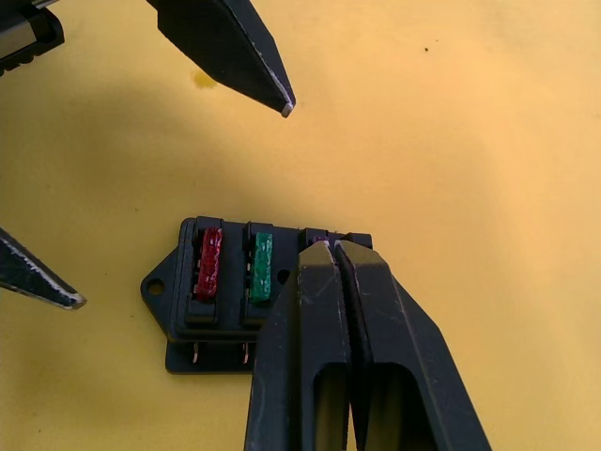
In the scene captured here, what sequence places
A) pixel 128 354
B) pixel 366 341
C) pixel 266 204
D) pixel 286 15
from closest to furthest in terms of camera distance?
pixel 366 341 → pixel 128 354 → pixel 266 204 → pixel 286 15

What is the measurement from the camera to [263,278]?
12.1 centimetres

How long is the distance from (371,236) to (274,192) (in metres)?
0.044

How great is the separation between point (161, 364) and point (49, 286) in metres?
0.048

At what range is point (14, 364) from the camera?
104 millimetres

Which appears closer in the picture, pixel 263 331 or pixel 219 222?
pixel 263 331

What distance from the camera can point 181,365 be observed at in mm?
115

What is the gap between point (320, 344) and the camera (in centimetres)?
6.1

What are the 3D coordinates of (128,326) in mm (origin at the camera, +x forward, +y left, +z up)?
(117, 56, -34)

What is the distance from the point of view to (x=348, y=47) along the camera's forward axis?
192mm

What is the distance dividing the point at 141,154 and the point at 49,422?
89 millimetres

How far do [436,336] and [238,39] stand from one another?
93 millimetres

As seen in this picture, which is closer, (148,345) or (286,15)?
(148,345)

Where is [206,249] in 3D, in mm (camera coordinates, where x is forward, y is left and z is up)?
(120, 31, -10)

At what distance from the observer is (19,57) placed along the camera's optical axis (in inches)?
4.65

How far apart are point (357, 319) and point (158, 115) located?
0.387 ft

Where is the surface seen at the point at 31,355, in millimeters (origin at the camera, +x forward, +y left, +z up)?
(105, 79, -39)

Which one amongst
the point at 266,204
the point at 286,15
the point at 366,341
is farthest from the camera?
the point at 286,15

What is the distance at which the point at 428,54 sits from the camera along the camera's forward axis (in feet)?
0.686

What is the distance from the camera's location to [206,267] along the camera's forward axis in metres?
0.117

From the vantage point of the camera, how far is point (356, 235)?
0.146m

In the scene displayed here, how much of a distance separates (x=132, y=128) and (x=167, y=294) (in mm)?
65
